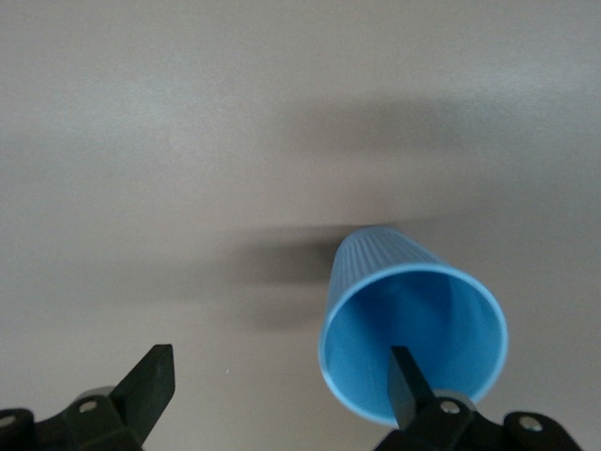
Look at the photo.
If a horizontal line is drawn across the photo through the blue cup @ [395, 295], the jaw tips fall below it.
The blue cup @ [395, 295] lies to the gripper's right.
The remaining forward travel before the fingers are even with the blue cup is 3.7 inches.
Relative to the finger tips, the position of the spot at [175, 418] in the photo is lower.
